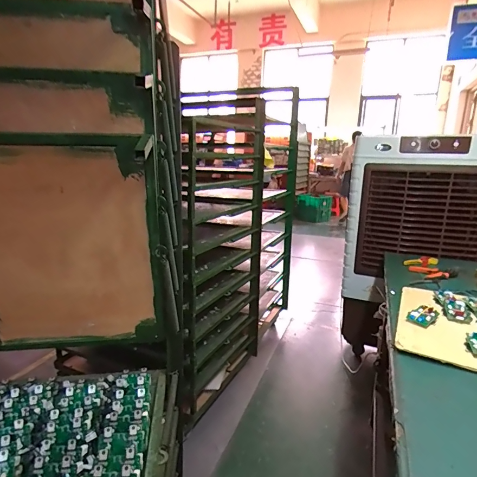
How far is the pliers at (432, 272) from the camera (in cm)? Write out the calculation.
Edges: (408, 270), (457, 275)
Physical size parallel to the image plane ≈ 21.4 cm
Size in pixels = √((457 − 408)² + (275 − 270)²) = 49 px
Focal length ≈ 350 px
Distance from the camera = focal length × physical size ÷ size in pixels = 350 × 21.4 ÷ 49 = 152.9 cm
